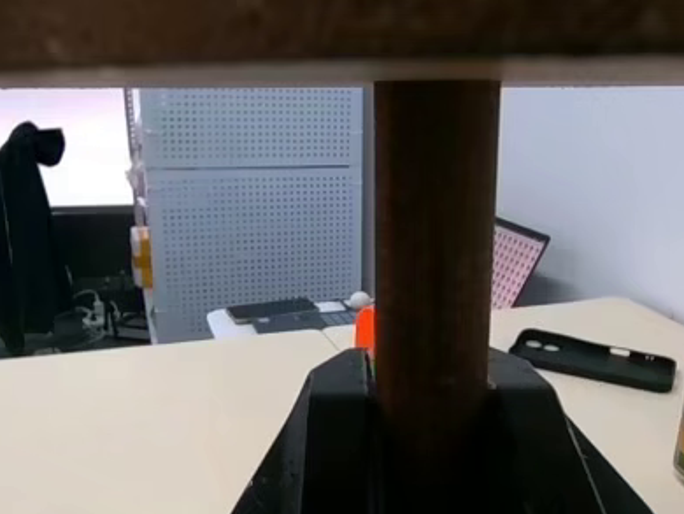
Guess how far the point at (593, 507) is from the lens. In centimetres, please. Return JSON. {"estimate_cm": 6.2}
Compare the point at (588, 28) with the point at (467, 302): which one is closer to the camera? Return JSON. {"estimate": "point at (588, 28)"}
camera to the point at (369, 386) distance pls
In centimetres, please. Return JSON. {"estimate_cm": 7.8}
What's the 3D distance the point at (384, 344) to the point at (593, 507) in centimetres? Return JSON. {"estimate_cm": 2.6}
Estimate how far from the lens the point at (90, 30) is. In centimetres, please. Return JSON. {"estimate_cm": 5.3}
